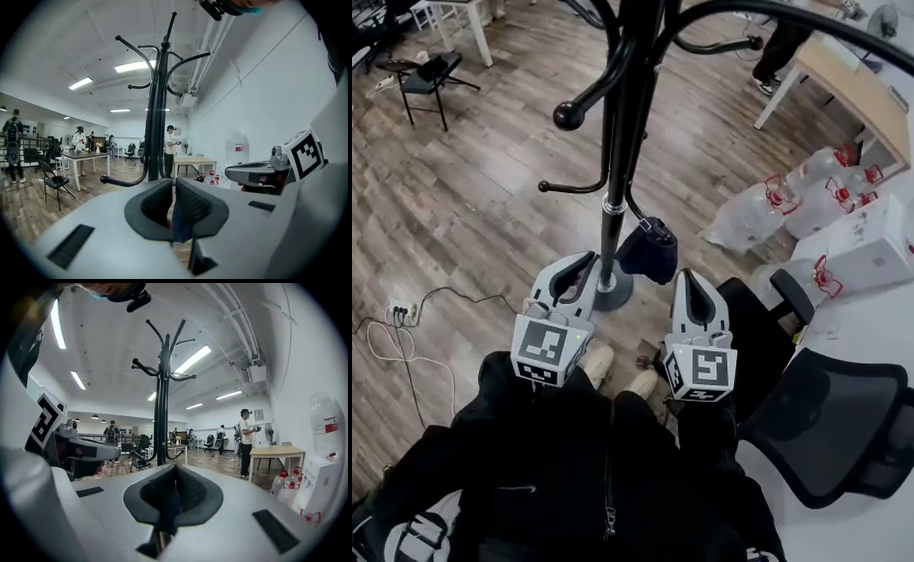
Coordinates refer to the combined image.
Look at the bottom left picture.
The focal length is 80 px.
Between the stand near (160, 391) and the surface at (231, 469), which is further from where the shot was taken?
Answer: surface at (231, 469)
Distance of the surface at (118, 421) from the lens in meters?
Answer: 4.67
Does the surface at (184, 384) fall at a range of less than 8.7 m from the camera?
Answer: yep
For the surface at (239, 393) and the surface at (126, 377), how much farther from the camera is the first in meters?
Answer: 0.70
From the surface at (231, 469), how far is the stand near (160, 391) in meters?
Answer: 3.20
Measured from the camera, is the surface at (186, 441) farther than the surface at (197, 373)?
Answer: yep
